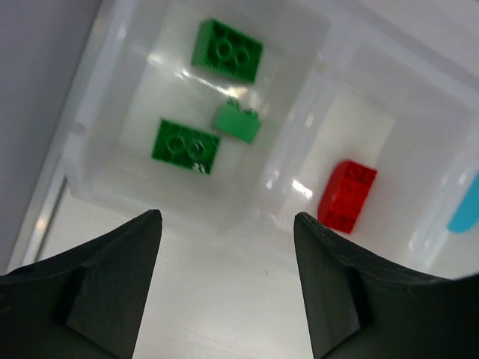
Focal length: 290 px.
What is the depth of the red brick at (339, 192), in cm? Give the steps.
Real size ≈ 3.4 cm
Edge pixels: (326, 187), (363, 203)
Size in the image = sqrt((363 - 326)^2 + (203 - 187)^2) = 40 px
Depth = focal length * real size / size in the image = 290 * 3.4 / 40 = 24.6 cm
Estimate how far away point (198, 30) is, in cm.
22.3
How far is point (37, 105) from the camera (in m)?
0.215
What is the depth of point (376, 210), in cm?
24.6
